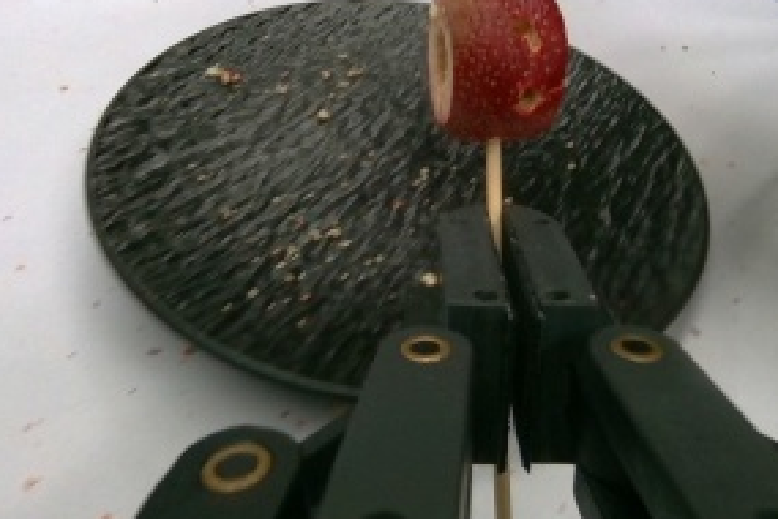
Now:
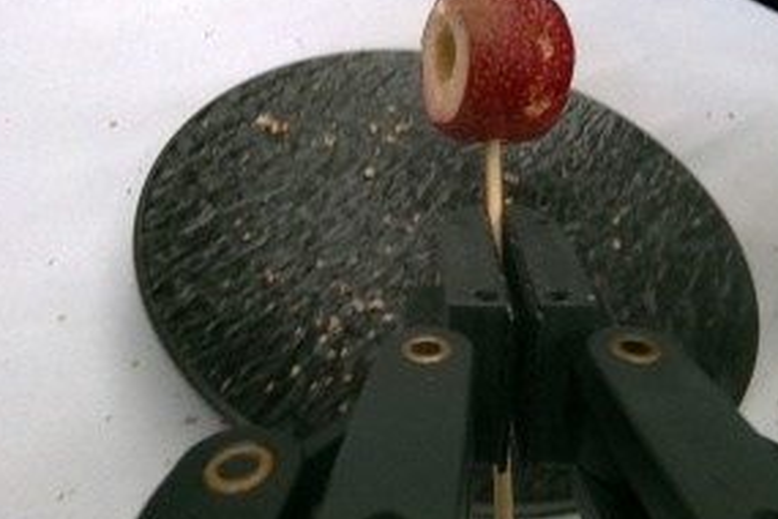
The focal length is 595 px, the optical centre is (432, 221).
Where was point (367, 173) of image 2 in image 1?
[321, 116]
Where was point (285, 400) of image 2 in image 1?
[242, 318]
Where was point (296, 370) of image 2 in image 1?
[253, 292]
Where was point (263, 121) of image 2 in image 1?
[213, 72]
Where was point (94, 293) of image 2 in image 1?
[52, 243]
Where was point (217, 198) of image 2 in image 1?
[169, 143]
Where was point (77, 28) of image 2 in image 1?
[23, 1]
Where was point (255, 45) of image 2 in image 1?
[205, 7]
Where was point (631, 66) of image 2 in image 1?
[586, 8]
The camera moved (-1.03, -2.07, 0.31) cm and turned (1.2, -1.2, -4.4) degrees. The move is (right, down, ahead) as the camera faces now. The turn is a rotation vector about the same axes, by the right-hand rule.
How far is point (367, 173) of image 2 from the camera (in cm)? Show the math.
Same point in image 1: (321, 116)
Lens distortion: small
With the camera's turn undone = (321, 116) rotated by (-1.2, 1.2, 4.4) degrees = (342, 121)
Parallax in y = 121 − 173 = -52 px
Pixels from centre = 121 − 221 = -100 px
Depth = (focal length × move down − pixels from centre × move ahead) ÷ parallax = (595 × (-2.07) − (-100) × 0.31) ÷ (-52) = (-1231.65 − (-31)) ÷ (-52) = -1200.65 ÷ (-52) = 23.1 cm
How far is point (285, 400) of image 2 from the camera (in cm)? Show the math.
Same point in image 1: (242, 318)
Lens distortion: small
With the camera's turn undone = (242, 318) rotated by (-1.2, 1.2, 4.4) degrees = (248, 316)
Parallax in y = 316 − 400 = -84 px
Pixels from centre = 316 − 221 = 95 px
Depth = (focal length × move down − pixels from centre × move ahead) ÷ parallax = (595 × (-2.07) − 95 × 0.31) ÷ (-84) = (-1231.65 − 29.45) ÷ (-84) = -1261.1 ÷ (-84) = 15.0 cm
